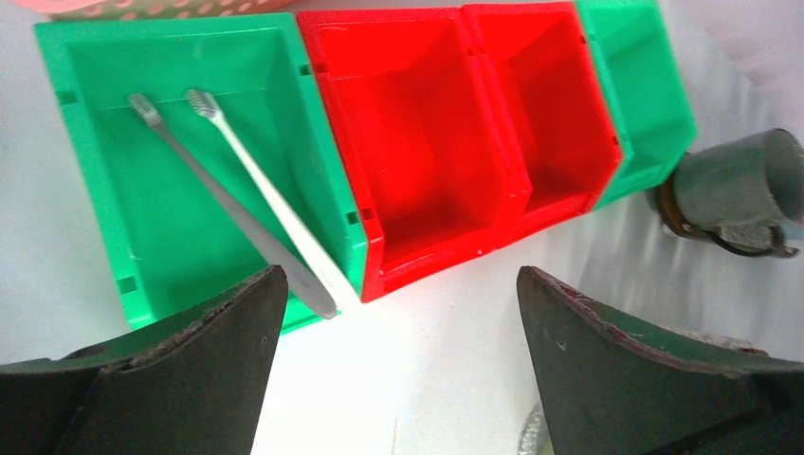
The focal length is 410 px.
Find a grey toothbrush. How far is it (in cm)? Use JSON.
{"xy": [308, 288], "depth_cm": 24.4}
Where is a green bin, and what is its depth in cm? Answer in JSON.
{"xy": [182, 255], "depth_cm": 26.1}
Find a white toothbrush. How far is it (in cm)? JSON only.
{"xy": [325, 269], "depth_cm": 24.7}
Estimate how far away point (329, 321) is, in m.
0.297
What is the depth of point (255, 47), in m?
0.242
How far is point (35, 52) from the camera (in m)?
0.243
